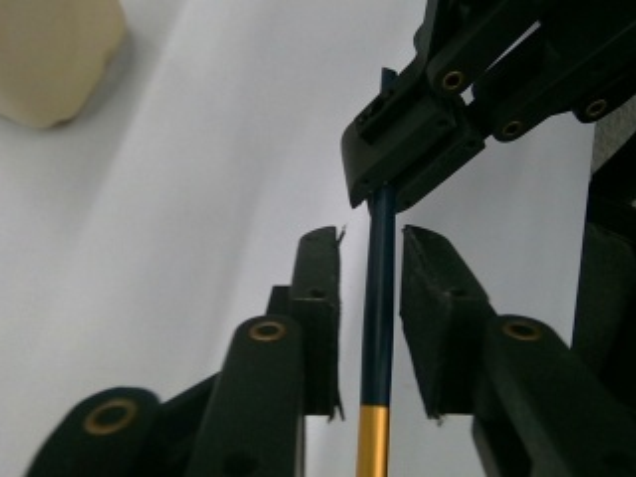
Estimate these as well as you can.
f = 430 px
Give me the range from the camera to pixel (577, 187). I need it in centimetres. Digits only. 22.6
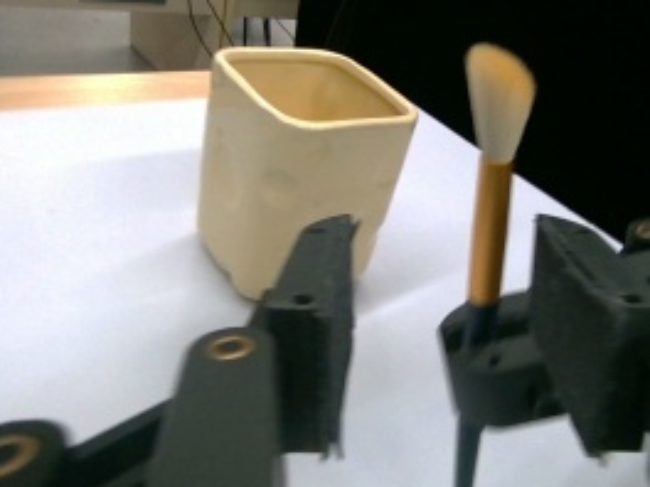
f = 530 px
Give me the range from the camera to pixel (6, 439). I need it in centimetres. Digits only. 6.4
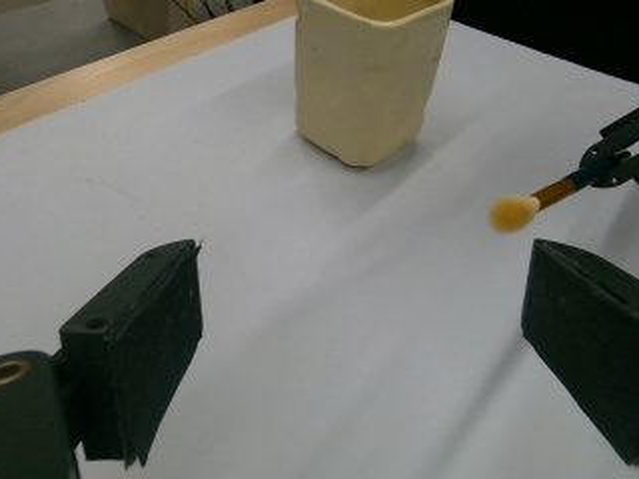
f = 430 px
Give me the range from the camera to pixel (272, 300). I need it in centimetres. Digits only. 24.2
